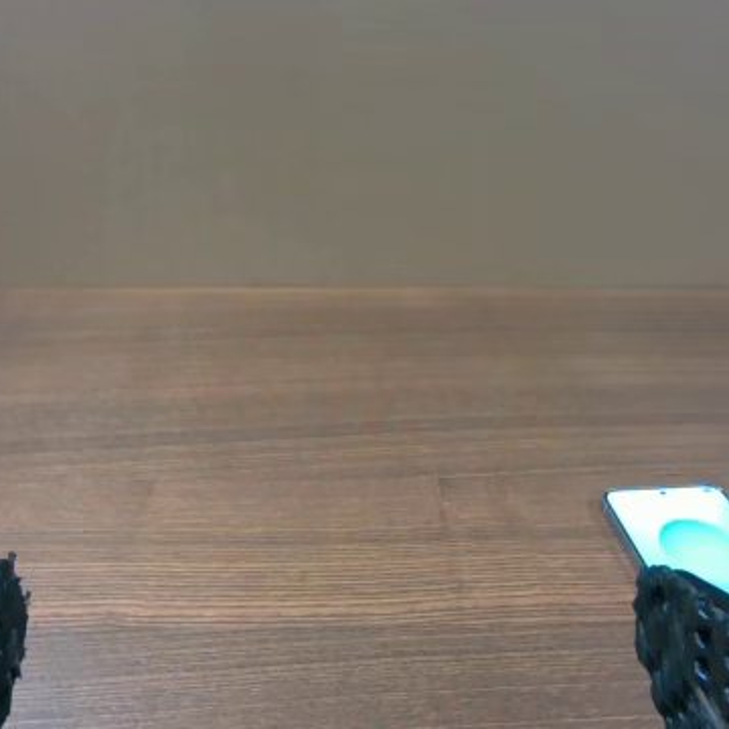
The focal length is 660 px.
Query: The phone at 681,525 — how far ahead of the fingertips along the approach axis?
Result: 20.2 centimetres
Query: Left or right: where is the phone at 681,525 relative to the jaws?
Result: right
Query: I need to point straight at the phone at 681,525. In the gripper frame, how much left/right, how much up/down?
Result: right 17.8 centimetres, down 15.4 centimetres
